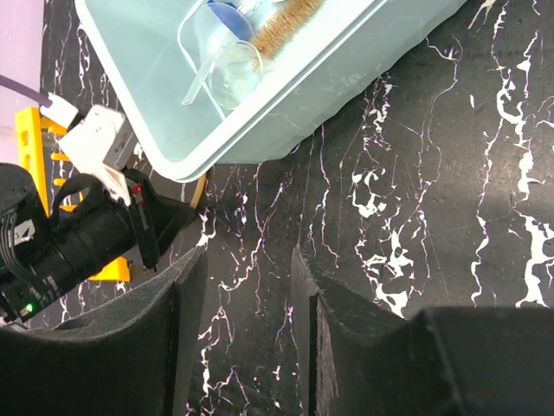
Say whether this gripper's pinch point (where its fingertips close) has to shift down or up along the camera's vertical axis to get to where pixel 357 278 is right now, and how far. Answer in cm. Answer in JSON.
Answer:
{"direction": "down", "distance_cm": 4.5}

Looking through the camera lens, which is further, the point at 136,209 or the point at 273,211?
the point at 273,211

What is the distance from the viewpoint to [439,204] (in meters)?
0.308

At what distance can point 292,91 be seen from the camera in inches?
9.25

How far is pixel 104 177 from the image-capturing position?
30.2 cm

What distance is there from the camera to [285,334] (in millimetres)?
384

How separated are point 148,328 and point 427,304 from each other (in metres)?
0.289

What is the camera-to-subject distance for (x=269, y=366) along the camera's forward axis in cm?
39.4

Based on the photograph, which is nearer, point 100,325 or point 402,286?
point 100,325

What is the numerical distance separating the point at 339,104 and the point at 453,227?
0.451 feet

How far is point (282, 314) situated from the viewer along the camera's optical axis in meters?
0.385

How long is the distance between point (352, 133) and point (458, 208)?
11.0 cm

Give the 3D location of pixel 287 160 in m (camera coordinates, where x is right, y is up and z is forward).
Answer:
(0.011, 0.047, 0.378)

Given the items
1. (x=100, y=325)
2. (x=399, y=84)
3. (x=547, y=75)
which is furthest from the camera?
(x=399, y=84)

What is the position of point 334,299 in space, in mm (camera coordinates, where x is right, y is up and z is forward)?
(14, -22, 91)

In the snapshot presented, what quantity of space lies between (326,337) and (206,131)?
28.2 centimetres

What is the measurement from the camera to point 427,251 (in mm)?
314

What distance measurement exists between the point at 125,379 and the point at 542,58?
1.083 ft

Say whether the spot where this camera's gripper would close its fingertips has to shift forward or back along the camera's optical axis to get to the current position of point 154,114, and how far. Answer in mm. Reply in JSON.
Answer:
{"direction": "forward", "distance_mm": 138}

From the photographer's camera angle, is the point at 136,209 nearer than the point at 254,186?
Yes

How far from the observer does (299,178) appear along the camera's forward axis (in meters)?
0.372

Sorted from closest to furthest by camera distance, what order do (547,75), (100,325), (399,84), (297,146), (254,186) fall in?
(100,325)
(547,75)
(399,84)
(297,146)
(254,186)

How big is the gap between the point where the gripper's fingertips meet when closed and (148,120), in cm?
17.4

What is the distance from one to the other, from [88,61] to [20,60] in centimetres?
19.0

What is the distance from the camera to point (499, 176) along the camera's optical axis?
286mm

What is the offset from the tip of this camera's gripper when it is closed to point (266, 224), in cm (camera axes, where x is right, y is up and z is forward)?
(0.1, 0.2, 24.4)

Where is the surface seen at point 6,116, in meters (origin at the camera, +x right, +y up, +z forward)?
(-0.462, 0.156, 0.623)
